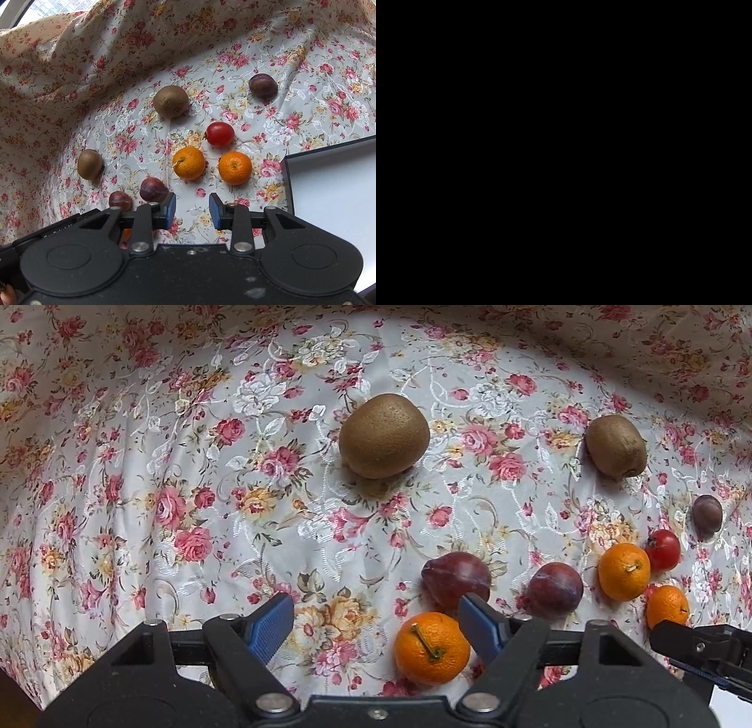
(1) What's the length of the vector from pixel (322, 215) to the red tomato at pixel (220, 134)?
Solution: 172 mm
(2) Give me the range from the camera to the red tomato at pixel (220, 134).
Solution: 218 mm
(3) Distance, pixel (208, 162) to pixel (247, 62)?
Solution: 181 mm
